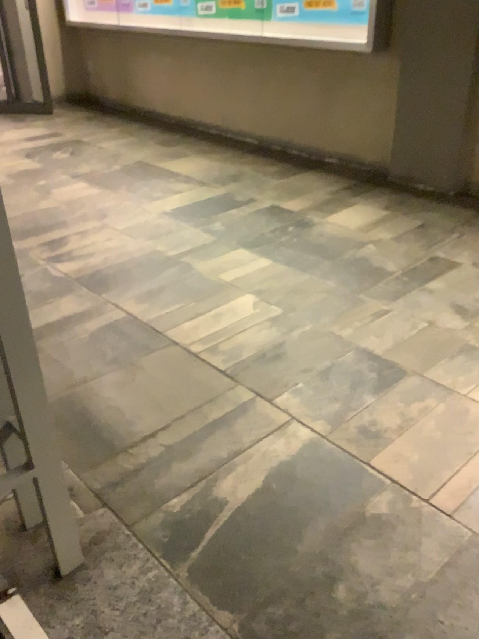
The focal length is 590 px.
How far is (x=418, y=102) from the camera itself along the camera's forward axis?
3423 mm

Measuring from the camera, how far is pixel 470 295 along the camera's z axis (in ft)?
7.77

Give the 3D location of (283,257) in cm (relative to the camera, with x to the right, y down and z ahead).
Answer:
(20, -29, 272)

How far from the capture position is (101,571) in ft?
4.30

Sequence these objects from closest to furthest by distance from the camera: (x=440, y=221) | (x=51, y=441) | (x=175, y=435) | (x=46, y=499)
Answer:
(x=51, y=441), (x=46, y=499), (x=175, y=435), (x=440, y=221)

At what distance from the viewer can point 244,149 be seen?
4.49 meters

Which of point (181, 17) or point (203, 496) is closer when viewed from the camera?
point (203, 496)

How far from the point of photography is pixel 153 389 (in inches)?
74.3

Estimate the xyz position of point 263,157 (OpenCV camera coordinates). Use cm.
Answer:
(18, -117, 427)

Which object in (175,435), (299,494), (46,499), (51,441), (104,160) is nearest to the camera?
(51,441)

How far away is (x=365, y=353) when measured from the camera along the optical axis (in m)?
2.02

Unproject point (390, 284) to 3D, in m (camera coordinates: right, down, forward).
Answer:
(0.63, -0.15, 2.47)

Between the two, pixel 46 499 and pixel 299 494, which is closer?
pixel 46 499

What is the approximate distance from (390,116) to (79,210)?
1998mm

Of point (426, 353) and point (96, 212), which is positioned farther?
point (96, 212)

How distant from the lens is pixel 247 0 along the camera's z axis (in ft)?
13.9

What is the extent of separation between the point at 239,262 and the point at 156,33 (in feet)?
10.6

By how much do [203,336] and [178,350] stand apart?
120mm

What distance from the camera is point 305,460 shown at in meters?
1.60

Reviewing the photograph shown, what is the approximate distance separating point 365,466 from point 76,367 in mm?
1009

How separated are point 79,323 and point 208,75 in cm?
326

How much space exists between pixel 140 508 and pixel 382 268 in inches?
62.7

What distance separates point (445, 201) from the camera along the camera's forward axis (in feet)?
11.2
